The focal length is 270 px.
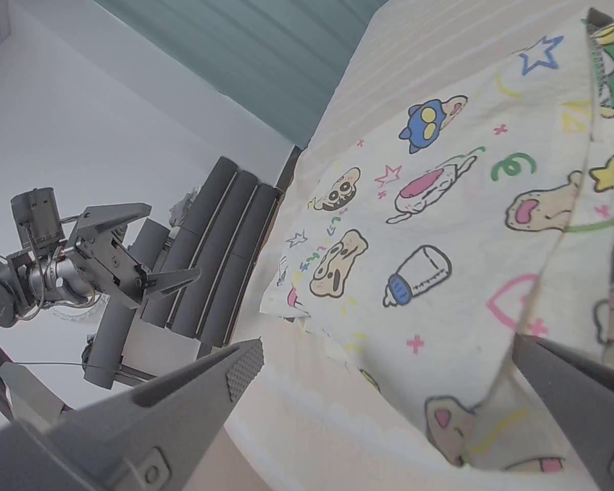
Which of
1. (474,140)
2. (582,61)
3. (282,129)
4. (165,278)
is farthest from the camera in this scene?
(282,129)

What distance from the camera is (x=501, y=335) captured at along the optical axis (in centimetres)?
7.1

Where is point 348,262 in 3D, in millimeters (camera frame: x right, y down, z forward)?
(26, 11, 167)

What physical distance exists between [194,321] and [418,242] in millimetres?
1721

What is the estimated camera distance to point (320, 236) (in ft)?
0.740

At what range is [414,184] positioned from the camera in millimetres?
151

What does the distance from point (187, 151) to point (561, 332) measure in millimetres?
2158

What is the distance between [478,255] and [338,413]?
15.0 cm

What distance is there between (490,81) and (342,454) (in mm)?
255

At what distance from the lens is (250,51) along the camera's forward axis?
5.114ft

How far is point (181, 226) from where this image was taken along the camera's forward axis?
1.694 m

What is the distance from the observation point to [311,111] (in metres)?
1.963

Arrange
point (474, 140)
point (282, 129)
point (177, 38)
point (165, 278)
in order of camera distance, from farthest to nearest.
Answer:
1. point (282, 129)
2. point (177, 38)
3. point (165, 278)
4. point (474, 140)

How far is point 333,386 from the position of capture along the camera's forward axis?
0.193 meters

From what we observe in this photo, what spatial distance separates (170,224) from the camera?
1787 mm

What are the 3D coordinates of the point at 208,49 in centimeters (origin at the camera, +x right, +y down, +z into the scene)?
(-77.6, -132.0, 158.8)

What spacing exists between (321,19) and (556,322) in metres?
1.787

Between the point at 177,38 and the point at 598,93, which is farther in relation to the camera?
the point at 177,38

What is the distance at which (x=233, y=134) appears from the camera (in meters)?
1.973

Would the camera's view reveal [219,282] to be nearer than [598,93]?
No

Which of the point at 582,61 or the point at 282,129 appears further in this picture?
the point at 282,129

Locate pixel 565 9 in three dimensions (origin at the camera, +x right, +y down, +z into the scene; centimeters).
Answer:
(24.1, -23.5, 11.4)

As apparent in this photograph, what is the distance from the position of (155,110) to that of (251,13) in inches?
35.73
